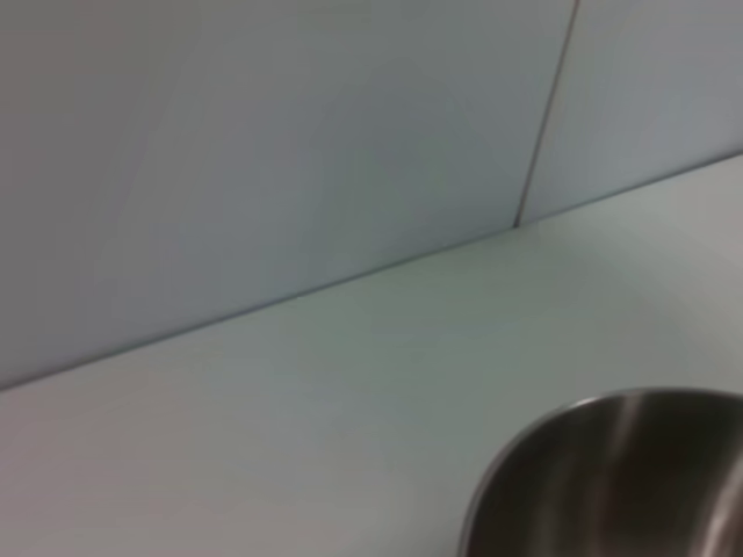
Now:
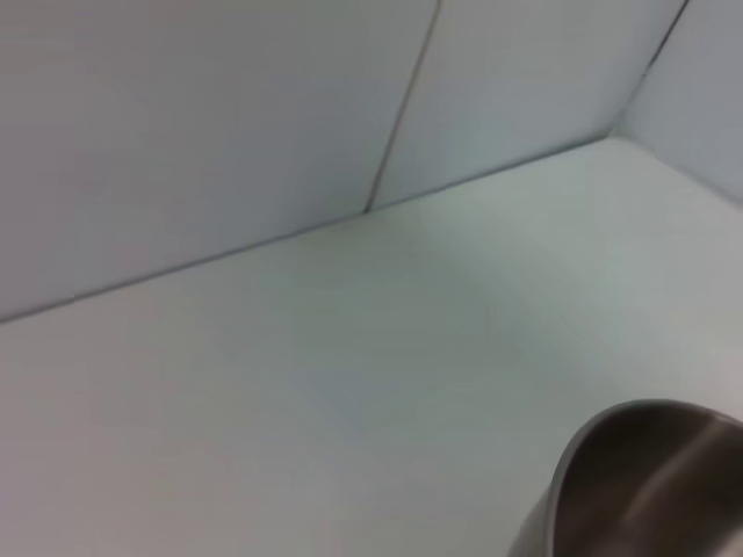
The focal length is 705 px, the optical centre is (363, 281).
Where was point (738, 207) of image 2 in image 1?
out of view
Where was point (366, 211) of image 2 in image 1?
[515, 226]
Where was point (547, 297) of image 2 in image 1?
[703, 292]
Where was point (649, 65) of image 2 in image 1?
out of view
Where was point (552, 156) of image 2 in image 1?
[705, 165]
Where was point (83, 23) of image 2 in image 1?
[277, 74]
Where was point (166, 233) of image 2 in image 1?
[342, 246]
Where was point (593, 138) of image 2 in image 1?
out of view
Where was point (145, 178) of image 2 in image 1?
[325, 197]
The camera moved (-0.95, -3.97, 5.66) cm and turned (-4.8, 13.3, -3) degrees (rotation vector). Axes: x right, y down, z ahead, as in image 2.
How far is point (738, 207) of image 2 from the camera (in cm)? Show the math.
Match in image 1: out of view, so can't triangulate
Depth by eye ≈ 71.9 cm
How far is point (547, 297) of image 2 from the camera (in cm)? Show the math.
Match in image 1: (703, 292)
Lens distortion: small
With the camera's turn undone = (703, 292) rotated by (4.8, -13.3, 3) degrees = (519, 246)
Shift in y = 246 - 297 = -51 px
Pixels from centre = 246 - 281 = -35 px
Depth = (focal length · move down - pixels from centre · move ahead) / shift = (705 · (-3.97) - (-35) · 5.66) / (-51) = (-2798.85 - (-198.1)) / (-51) = -2600.75 / (-51) = 51.0 cm
